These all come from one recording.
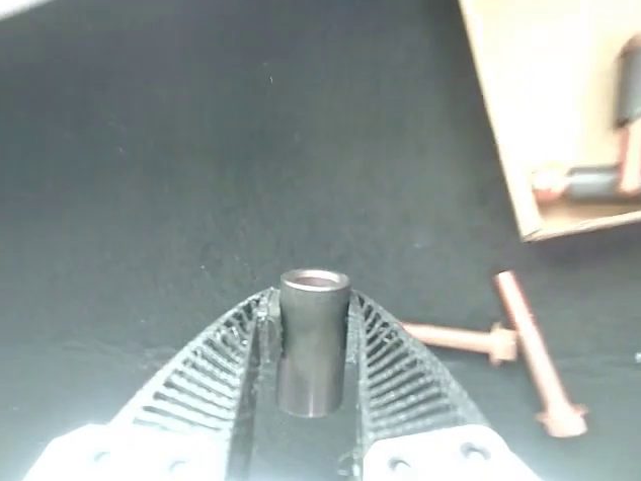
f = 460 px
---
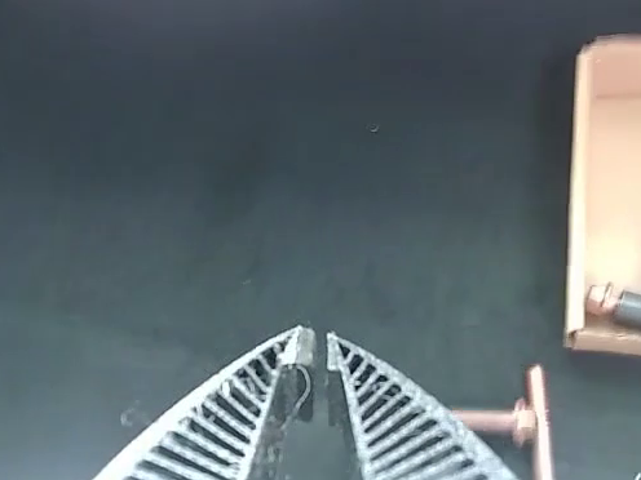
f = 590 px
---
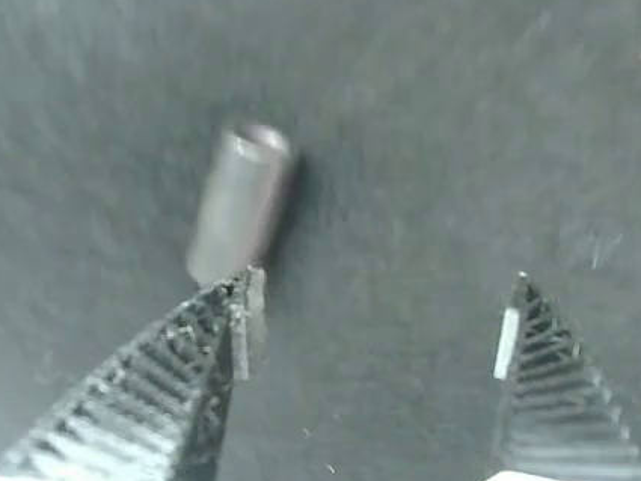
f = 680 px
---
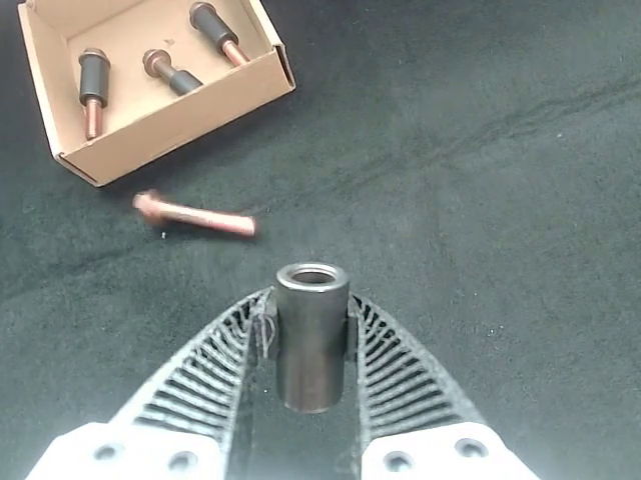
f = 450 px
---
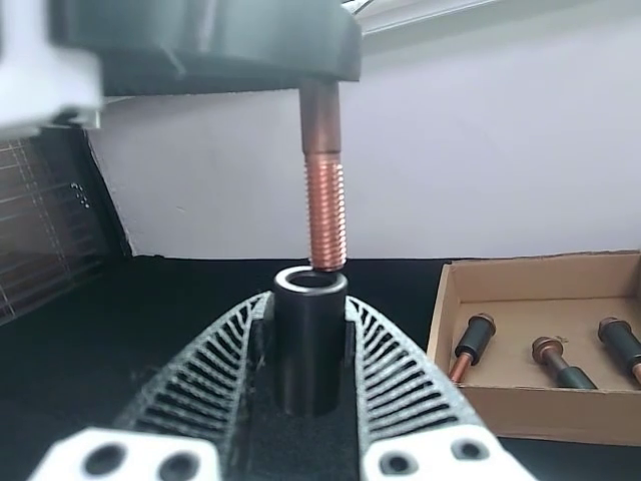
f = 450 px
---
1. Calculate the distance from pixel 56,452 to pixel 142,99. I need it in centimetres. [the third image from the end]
12.2 cm
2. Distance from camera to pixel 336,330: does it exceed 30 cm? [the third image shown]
no
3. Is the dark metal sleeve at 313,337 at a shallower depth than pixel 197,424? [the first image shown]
no
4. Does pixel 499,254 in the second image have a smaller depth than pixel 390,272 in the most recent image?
yes
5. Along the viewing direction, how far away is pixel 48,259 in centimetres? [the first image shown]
38.3 cm
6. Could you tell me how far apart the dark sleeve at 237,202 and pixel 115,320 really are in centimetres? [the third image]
6.9 cm
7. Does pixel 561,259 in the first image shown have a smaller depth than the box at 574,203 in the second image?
yes
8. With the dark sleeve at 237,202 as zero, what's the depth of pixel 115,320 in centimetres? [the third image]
3.8 cm
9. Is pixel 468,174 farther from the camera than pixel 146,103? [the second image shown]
no
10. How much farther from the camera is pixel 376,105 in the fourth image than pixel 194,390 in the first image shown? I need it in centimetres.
20.9 cm
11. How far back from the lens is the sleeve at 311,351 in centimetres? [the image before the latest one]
12.1 cm
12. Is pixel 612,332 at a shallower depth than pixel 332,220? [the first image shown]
yes
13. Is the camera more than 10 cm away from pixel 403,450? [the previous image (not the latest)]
no
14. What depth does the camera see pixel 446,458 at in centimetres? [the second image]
9.2 cm
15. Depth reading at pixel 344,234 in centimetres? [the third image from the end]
18.2 cm
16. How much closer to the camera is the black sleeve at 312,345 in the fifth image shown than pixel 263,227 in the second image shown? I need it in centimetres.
26.2 cm
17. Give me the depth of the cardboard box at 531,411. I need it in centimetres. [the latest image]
25.4 cm
